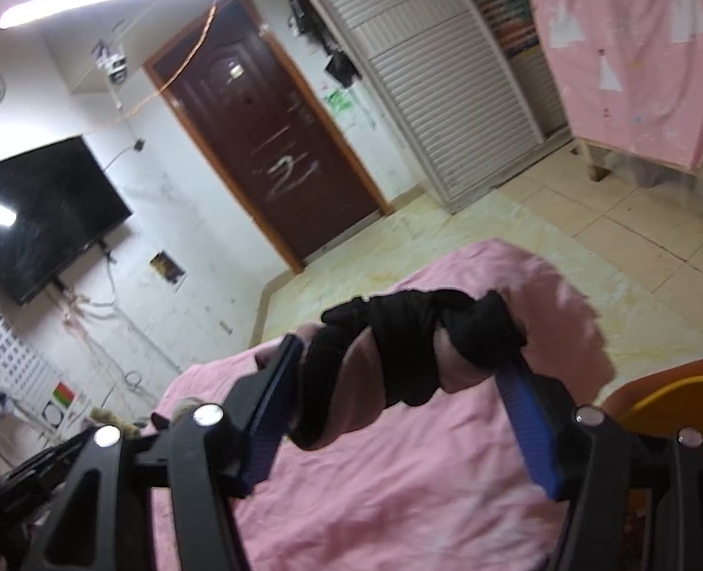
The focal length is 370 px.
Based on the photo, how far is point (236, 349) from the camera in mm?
2130

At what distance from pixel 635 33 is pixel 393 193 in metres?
2.07

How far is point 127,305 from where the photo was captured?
4.823 ft

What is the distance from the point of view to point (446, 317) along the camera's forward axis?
0.353 feet

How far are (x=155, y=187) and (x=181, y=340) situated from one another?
111.7 centimetres

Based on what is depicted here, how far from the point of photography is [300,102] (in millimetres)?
2343

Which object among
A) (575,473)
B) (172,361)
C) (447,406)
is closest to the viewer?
(575,473)

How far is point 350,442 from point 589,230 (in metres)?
1.46

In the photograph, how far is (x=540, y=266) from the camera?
33.7 centimetres

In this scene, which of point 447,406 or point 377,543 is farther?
point 447,406

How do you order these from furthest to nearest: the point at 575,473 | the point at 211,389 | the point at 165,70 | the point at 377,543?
the point at 165,70
the point at 211,389
the point at 377,543
the point at 575,473

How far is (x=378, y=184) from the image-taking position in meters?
2.65

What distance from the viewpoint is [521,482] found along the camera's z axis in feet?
0.56

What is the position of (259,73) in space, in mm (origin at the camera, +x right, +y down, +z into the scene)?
(-691, -1456, 2230)

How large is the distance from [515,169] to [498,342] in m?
2.23

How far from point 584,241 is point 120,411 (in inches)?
76.27

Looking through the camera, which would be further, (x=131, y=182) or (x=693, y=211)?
(x=131, y=182)

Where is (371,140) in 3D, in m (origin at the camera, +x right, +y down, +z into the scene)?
(0.127, -1.021, 2.472)

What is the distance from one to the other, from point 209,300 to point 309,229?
996mm

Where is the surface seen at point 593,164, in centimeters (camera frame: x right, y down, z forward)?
(115.7, -57.4, 142.6)

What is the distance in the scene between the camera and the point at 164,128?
2293 mm

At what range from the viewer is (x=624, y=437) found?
0.195 ft
